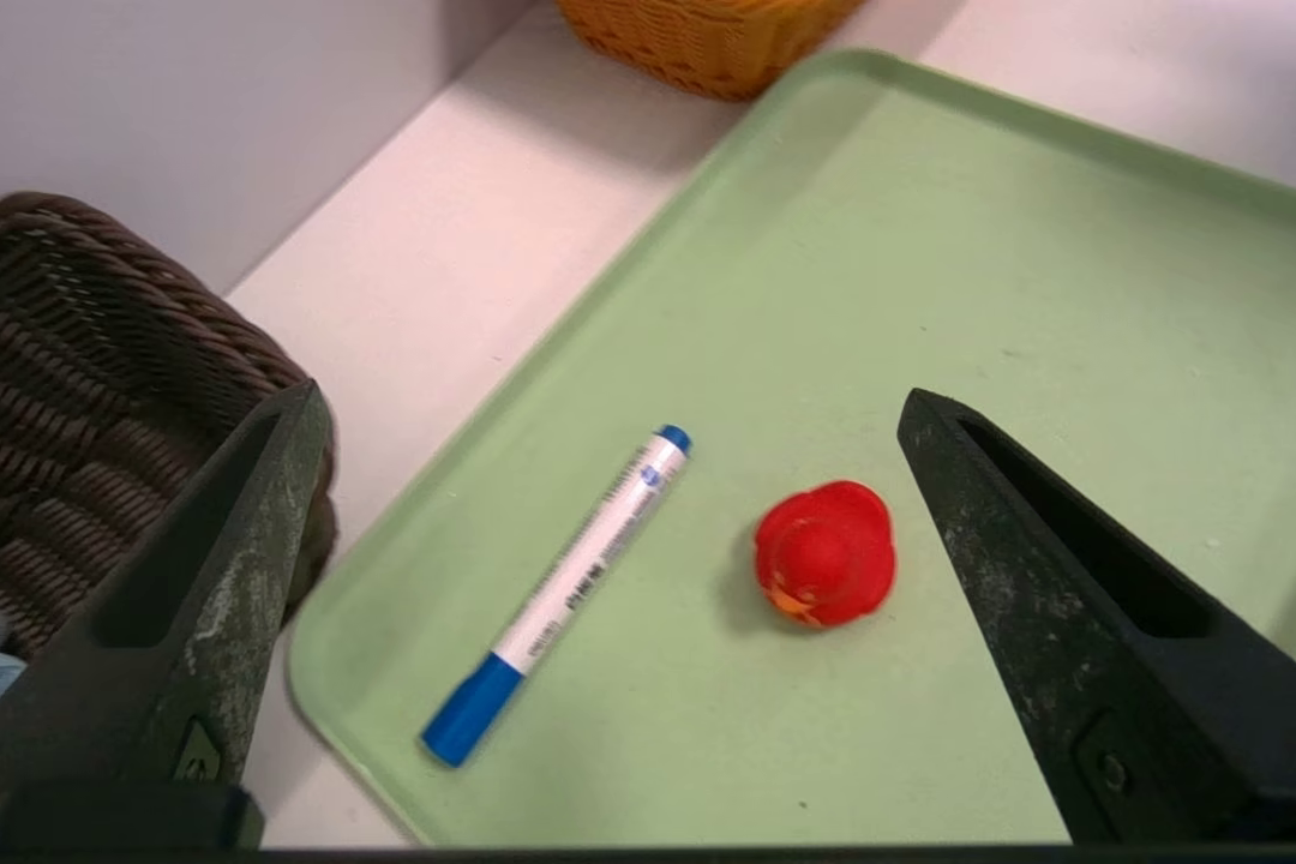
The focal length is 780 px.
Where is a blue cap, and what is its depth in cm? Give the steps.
Pixel: (469, 712)
Opposite edges: (436, 755), (506, 662)
Size in the image = √((506 - 436)² + (755 - 662)²) = 116 px
Actual size ≈ 3.8 cm
Distance = focal length · actual size / size in the image = 780 · 3.8 / 116 = 25.6 cm
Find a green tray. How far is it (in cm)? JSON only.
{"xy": [922, 235], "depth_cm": 32.2}
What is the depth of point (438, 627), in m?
0.291
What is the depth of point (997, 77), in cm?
35.2
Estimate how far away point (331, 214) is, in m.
0.404
